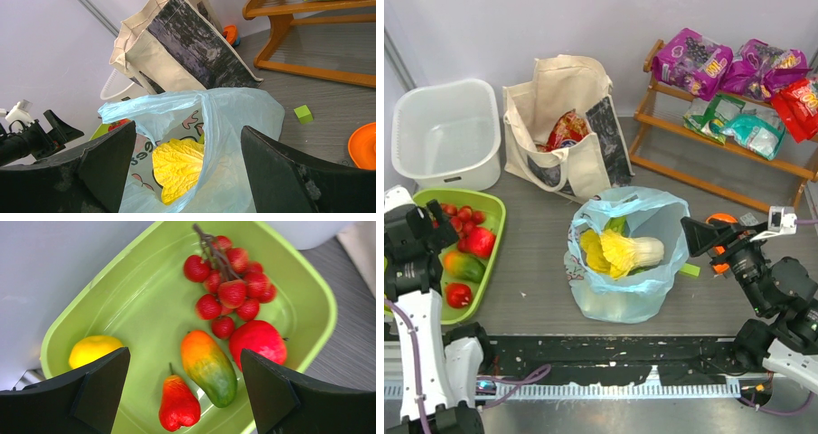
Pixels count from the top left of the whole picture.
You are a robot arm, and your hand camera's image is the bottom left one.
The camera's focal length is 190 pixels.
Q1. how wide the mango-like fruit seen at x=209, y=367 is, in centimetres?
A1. 5.9

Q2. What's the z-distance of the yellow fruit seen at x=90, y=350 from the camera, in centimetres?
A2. 26.4

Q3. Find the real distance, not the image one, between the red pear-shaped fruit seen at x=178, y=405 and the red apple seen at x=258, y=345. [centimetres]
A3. 13.3

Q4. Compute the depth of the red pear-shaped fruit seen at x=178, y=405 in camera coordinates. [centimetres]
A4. 25.9

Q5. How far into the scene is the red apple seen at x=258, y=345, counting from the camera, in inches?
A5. 9.8

